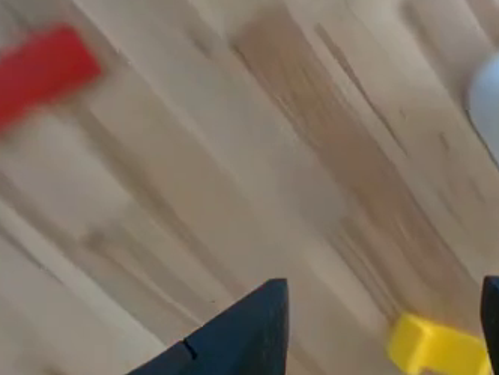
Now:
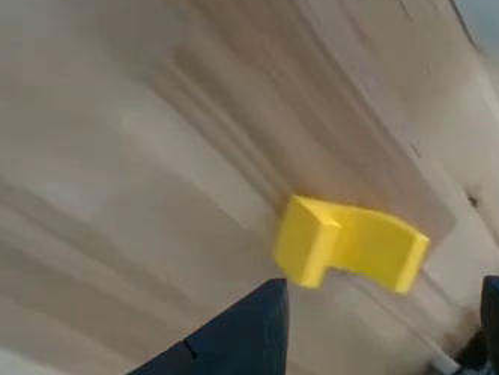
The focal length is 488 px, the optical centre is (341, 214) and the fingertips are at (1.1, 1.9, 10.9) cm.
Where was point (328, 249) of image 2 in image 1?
[425, 352]
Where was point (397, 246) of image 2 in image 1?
[474, 356]
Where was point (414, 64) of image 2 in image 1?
[489, 231]
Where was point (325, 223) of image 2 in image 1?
[423, 331]
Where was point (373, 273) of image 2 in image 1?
out of view
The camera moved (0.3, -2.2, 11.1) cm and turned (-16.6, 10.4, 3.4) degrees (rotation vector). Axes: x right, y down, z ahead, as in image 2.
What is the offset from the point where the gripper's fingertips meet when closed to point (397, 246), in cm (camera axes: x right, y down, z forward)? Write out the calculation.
In image 1: (474, 356)
Lens distortion: small
With the camera's turn undone = (474, 356) rotated by (16.6, -10.4, -3.4) degrees = (382, 203)
Parallax in y = 203 − 246 = -43 px
Pixels from centre = 203 − 214 = -11 px
Depth = (focal length × move down − pixels from centre × move ahead) / parallax = (488 × (-2.2) − (-11) × 11.1) / (-43) = (-1073.6 − (-122.1)) / (-43) = -951.5 / (-43) = 22.1 cm
Right of the camera = (x − centre x) × depth / focal length = (397 − 341) × 22.1 / 488 = 2.5 cm
Down from the camera = (y − centre y) × depth / focal length = (246 − 214) × 22.1 / 488 = 1.4 cm
Offset = (right, down, depth) − fingertips = (2.5, 1.4, 22.1) − (1.1, 1.9, 10.9) = (1.4, -0.5, 11.2) cm
Would the fingertips close on that exact spot? no
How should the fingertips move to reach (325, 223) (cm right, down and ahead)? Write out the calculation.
In image 1: (423, 331)
Lens distortion: small
With the camera's turn undone = (423, 331) rotated by (16.6, -10.4, -3.4) degrees = (335, 184)
Parallax in y = 184 − 223 = -39 px
Pixels from centre = 184 − 214 = -30 px
Depth = (focal length × move down − pixels from centre × move ahead) / parallax = (488 × (-2.2) − (-30) × 11.1) / (-39) = (-1073.6 − (-333)) / (-39) = -740.6 / (-39) = 19.0 cm
Right of the camera = (x − centre x) × depth / focal length = (325 − 341) × 19.0 / 488 = -0.6 cm
Down from the camera = (y − centre y) × depth / focal length = (223 − 214) × 19.0 / 488 = 0.4 cm
Offset = (right, down, depth) − fingertips = (-0.6, 0.4, 19.0) − (1.1, 1.9, 10.9) = (-1.7, -1.5, 8.1) cm
Would the fingertips close on that exact spot? no
